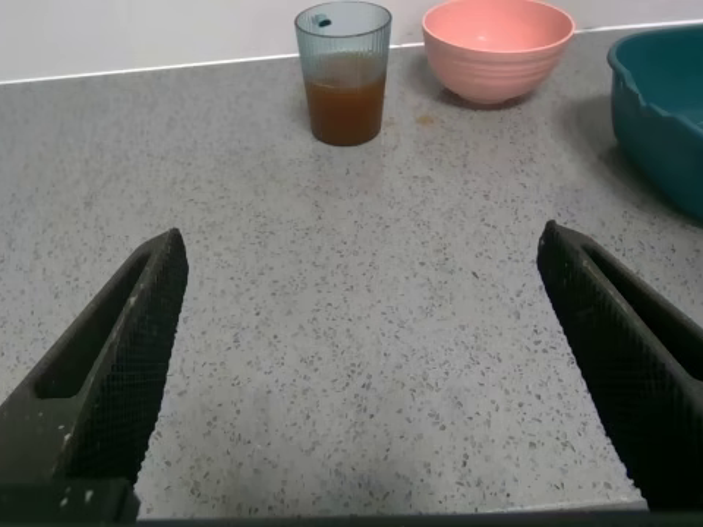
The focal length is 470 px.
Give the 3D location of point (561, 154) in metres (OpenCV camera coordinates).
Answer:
(0.193, -0.101, 0.446)

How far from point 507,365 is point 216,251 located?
225 mm

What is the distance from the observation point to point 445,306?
1.064ft

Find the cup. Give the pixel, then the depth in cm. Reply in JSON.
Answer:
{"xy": [343, 72], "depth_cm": 40.2}

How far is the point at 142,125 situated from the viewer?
502mm

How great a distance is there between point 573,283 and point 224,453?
21.4 centimetres

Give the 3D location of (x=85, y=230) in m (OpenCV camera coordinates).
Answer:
(-0.224, -0.028, 0.385)

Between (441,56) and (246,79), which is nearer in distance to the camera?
(441,56)

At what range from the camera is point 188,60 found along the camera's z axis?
600 mm

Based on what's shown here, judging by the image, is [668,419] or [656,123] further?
[656,123]

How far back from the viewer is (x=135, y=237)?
376 mm

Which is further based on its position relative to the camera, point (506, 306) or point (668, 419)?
point (506, 306)

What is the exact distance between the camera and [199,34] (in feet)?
1.902

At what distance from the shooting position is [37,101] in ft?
1.798

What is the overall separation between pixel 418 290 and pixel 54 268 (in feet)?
0.912

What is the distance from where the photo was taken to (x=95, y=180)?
434mm

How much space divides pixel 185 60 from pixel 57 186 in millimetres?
265

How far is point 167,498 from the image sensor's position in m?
0.238
